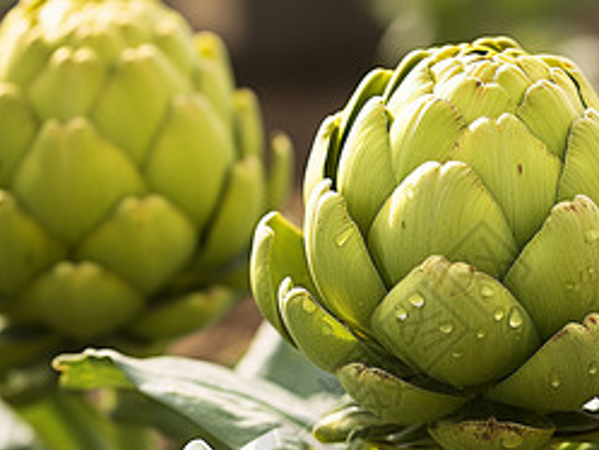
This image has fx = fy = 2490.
- Does the artichoke leaf at (455, 323) fit in 5 cm of space side to side?
- Yes.
